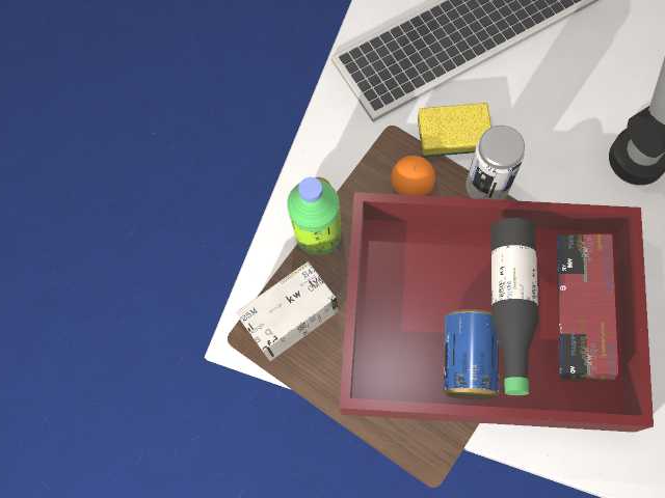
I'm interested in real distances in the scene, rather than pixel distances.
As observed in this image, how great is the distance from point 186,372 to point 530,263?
112.3 cm

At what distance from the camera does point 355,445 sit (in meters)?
1.830

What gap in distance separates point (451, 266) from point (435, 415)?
229 mm

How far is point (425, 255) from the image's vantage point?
1.126 m

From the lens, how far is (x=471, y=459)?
71.16 inches

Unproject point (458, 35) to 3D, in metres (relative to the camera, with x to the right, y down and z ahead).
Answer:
(0.201, -0.341, 1.228)

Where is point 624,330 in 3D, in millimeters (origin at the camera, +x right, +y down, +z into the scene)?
(407, 114, 1059)

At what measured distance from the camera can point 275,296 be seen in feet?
3.414

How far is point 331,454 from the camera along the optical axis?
5.991 ft

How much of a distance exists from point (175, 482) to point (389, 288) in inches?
38.29

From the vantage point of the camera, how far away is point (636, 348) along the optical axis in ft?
3.307

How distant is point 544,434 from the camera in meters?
1.042

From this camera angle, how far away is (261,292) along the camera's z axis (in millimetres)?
1123

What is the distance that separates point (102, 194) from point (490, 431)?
1368 millimetres

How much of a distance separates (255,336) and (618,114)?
2.162ft

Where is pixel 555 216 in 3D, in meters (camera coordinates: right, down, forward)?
(0.314, -0.046, 1.080)

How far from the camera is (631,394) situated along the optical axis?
3.342 feet

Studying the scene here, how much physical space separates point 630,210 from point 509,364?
28.9 cm
